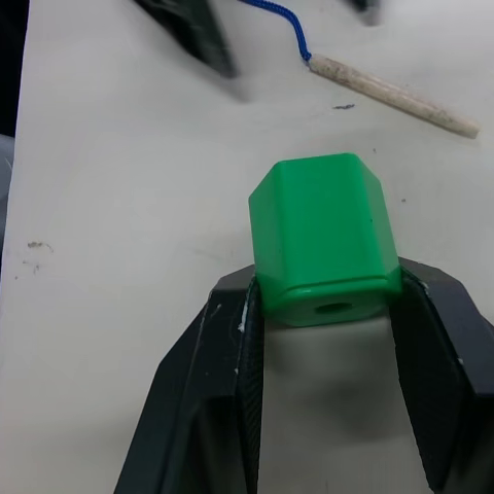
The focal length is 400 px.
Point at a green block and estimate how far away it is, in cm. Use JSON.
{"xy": [325, 259], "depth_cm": 7.7}
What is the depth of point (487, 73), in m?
0.122
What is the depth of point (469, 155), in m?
0.113
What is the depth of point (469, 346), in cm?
6.2
